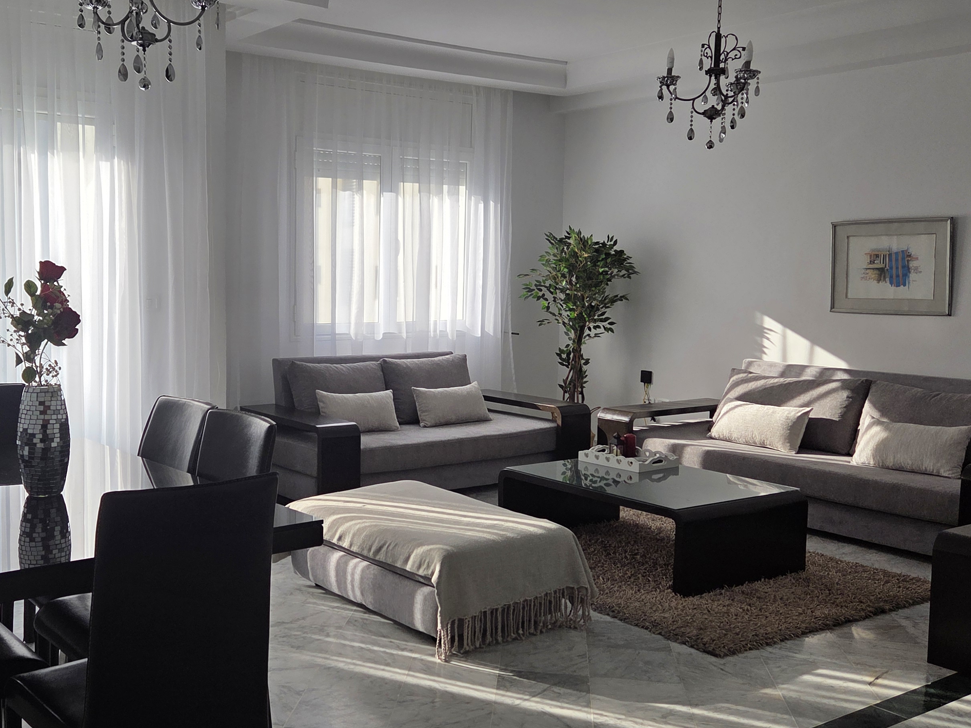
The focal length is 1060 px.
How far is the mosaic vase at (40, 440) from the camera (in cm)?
285.1
